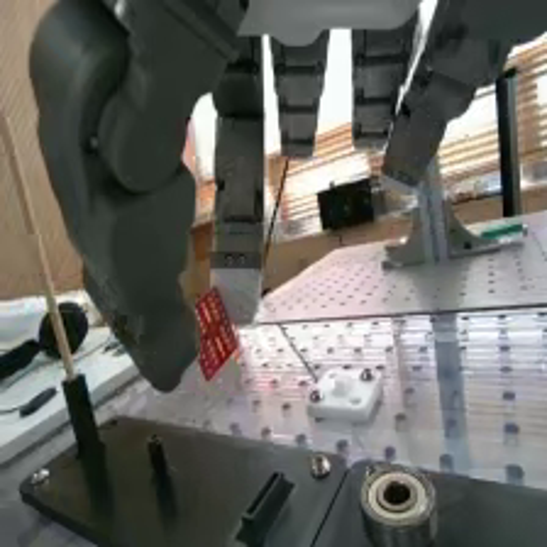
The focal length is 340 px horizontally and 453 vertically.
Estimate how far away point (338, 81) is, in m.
2.537
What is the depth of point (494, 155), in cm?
208.7
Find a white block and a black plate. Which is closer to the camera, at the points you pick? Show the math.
White block: at (343, 396), depth ≈ 20.3 cm
Black plate: at (211, 479), depth ≈ 16.9 cm
Compare the depths: 16.9 < 20.3
Answer: black plate
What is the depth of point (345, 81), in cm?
250.5
